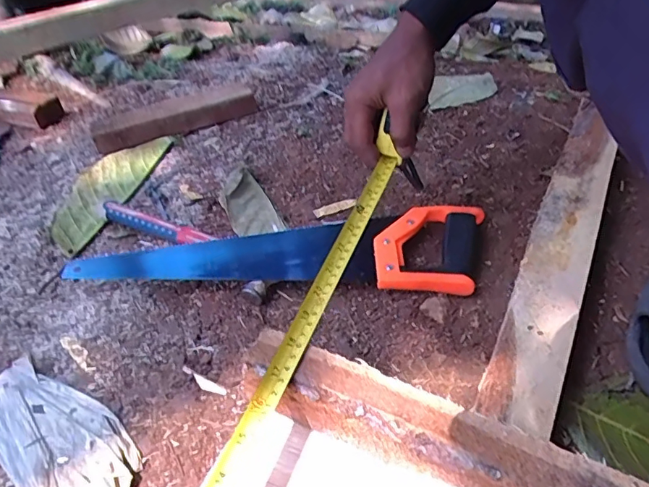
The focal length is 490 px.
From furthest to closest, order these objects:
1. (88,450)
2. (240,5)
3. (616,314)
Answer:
(240,5) > (616,314) > (88,450)

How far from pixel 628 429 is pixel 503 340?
12.1 centimetres

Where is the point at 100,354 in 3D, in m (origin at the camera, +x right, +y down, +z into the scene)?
(-0.228, 0.113, 0.499)

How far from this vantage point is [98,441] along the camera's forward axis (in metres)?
0.427

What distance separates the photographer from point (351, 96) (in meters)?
0.479

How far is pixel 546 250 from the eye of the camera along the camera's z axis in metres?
0.510

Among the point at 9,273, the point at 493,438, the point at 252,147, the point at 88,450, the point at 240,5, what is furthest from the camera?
the point at 240,5

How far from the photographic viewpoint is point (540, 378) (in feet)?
1.332

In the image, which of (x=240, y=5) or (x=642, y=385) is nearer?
(x=642, y=385)

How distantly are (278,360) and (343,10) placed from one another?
2659 mm

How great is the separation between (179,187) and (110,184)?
3.74 inches

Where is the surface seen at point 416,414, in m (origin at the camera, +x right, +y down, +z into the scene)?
(0.061, 0.114, 0.326)

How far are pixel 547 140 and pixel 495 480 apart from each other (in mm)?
579

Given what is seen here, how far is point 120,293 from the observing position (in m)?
0.555

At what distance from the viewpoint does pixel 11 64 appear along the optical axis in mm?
985

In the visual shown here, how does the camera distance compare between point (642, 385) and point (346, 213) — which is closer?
point (642, 385)

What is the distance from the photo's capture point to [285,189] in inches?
26.51

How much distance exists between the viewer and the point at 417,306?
51.7cm

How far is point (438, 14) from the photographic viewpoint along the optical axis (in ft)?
1.509

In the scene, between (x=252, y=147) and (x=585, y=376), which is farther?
(x=252, y=147)

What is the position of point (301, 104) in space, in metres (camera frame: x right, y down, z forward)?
(-0.041, -0.244, 0.864)

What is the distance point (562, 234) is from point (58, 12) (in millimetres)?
936

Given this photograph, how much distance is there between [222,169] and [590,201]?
487mm
